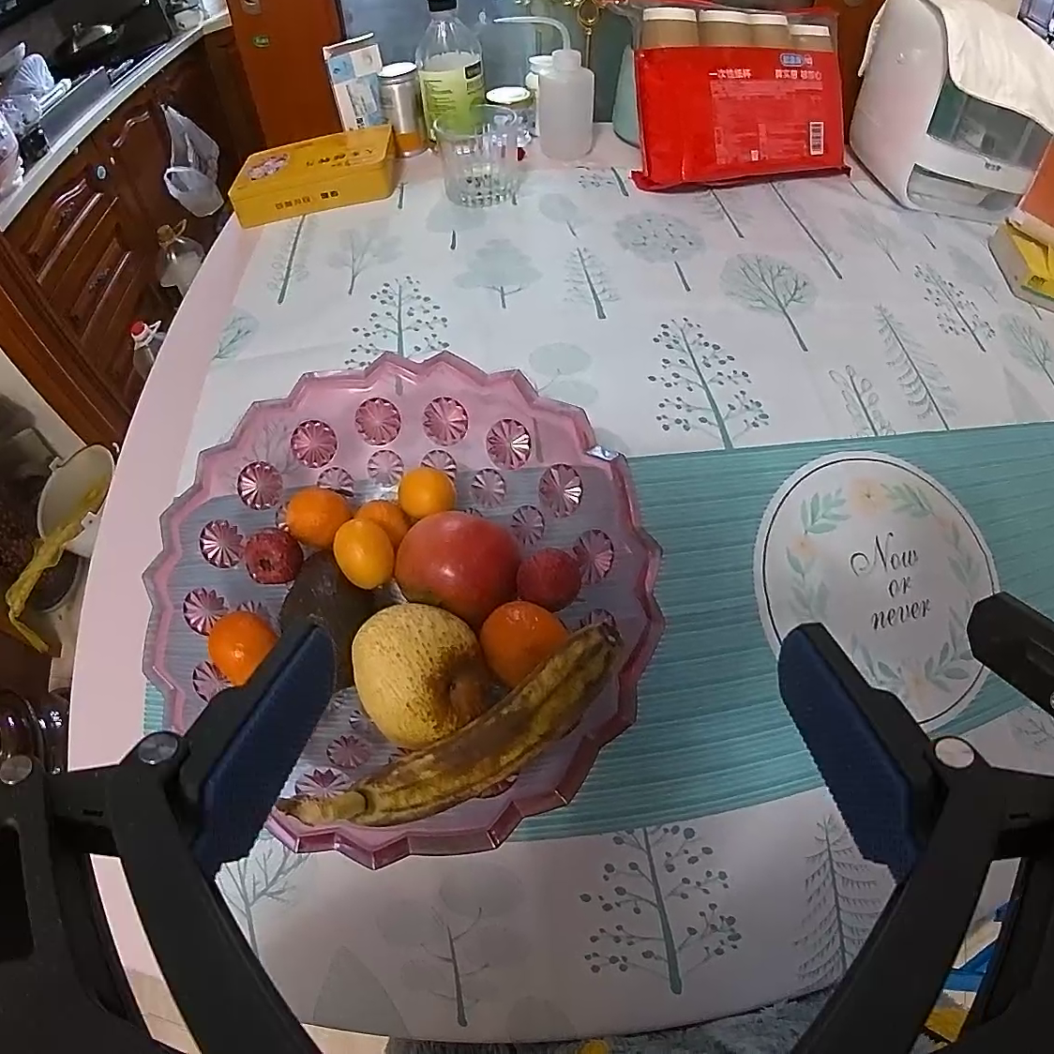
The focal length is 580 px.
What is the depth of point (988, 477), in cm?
37.2
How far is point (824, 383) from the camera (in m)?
0.418
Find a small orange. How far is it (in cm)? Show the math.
Position in the image: (519, 637)
Edge pixels: (488, 663), (547, 610)
Span in pixels = √((547 - 488)² + (663 - 610)²) = 79 px
Physical span ≈ 3.7 cm
Distance from the camera = focal length · physical span / span in pixels = 580 · 3.7 / 79 = 27.2 cm
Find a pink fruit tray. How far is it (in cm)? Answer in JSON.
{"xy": [524, 459], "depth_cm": 33.0}
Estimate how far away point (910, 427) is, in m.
0.397
